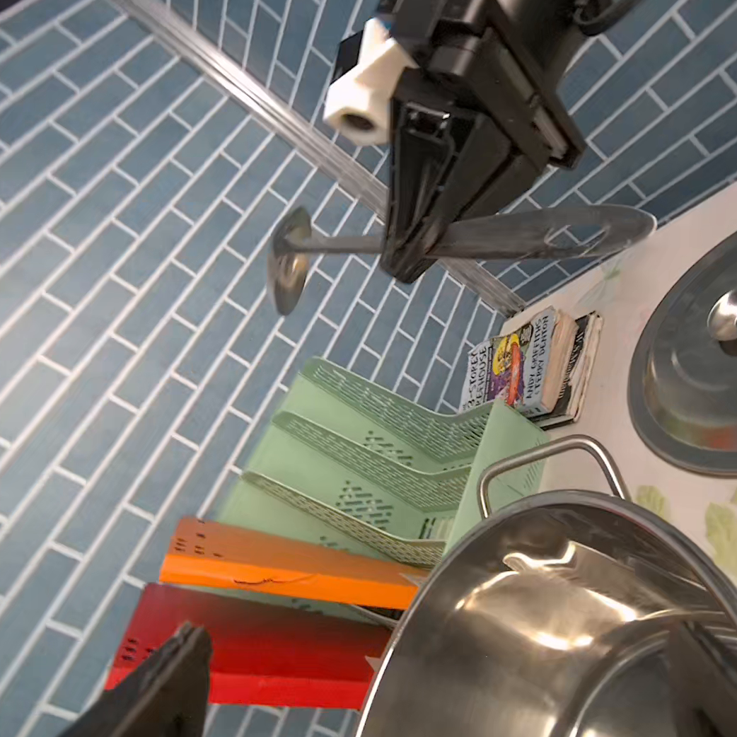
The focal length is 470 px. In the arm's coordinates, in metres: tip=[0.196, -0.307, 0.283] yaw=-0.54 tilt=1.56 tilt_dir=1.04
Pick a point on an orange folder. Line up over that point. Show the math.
Orange folder: at (220, 554)
Going straight down, the gripper lands: right of the image
Error right in the image ≈ -0.302 m
Error up in the image ≈ 0.229 m
Image right, in the arm's axes = (cos(yaw), sin(yaw)) = (cos(-0.54), sin(-0.54)) = (0.858, -0.514)
Image up, in the arm's axes = (-sin(yaw), cos(yaw)) = (0.514, 0.858)
Move = error right · image right + error up · image up = -0.302 · (0.858, -0.514) + 0.229 · (0.514, 0.858) = (-0.141, 0.352) m
New position = tip + move = (0.196, -0.307) + (-0.141, 0.352) = (0.055, 0.045) m
Distance to move = √((-0.141)² + 0.352²) = 0.379 m
Lined up to begin with (within 0.02 m)? 0.379 ≥ 0.02, so no
